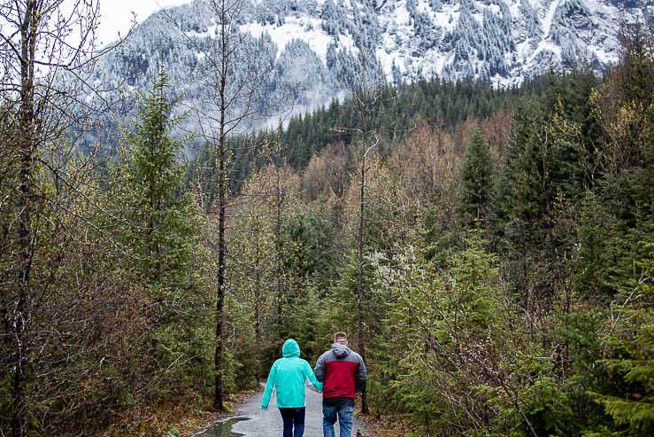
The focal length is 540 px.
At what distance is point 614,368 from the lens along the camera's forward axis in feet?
17.0

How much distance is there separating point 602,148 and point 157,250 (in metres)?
28.4

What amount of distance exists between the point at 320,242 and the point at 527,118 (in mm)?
18333

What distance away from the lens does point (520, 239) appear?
3189 cm

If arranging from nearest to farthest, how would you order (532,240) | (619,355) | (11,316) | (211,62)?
1. (619,355)
2. (11,316)
3. (211,62)
4. (532,240)

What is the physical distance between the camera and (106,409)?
415 inches

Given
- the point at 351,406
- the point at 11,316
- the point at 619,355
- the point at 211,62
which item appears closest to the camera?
the point at 619,355

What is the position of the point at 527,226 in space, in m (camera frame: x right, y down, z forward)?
(12.53, 0.50, 33.96)

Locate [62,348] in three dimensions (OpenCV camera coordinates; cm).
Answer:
(-375, 184, 759)

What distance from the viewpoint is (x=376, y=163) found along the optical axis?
18774 millimetres

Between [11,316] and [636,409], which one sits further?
[11,316]

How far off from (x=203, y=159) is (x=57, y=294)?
1159cm

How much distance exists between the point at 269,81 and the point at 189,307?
7.46m

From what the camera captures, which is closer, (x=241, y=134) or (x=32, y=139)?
(x=32, y=139)

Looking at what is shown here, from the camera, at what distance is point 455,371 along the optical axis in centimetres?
812

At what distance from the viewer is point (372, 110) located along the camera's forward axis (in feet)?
57.7

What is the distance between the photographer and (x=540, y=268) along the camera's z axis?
2221 cm

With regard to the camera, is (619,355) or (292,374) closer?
(619,355)

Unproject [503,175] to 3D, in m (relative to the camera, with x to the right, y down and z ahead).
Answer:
(12.59, -3.08, 38.79)

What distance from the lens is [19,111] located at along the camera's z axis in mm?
6489

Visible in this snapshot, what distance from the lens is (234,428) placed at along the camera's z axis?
1365 cm

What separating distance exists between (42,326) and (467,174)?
37448 millimetres

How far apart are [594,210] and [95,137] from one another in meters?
21.7
